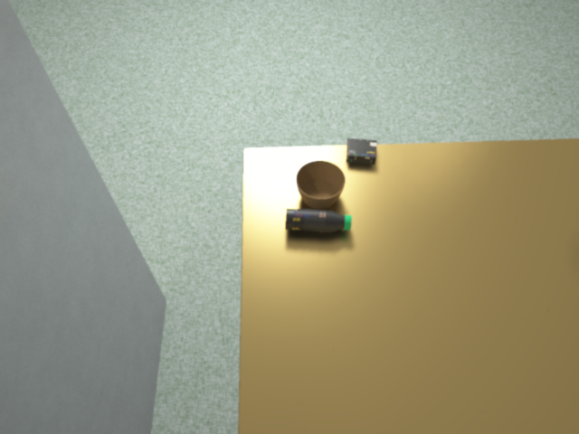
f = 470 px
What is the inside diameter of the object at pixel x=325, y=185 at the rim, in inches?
3.9
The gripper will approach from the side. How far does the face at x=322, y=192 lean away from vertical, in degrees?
90
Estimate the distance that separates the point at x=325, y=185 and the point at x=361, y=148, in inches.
4.8
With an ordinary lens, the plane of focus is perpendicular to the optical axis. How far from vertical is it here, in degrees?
56
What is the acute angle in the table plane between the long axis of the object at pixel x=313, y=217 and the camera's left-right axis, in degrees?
4
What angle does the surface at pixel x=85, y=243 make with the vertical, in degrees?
0
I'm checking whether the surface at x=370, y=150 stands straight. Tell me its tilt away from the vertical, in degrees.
90
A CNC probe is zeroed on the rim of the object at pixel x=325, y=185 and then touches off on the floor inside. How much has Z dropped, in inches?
1.9
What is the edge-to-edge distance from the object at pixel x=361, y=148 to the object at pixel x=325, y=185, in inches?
2.4
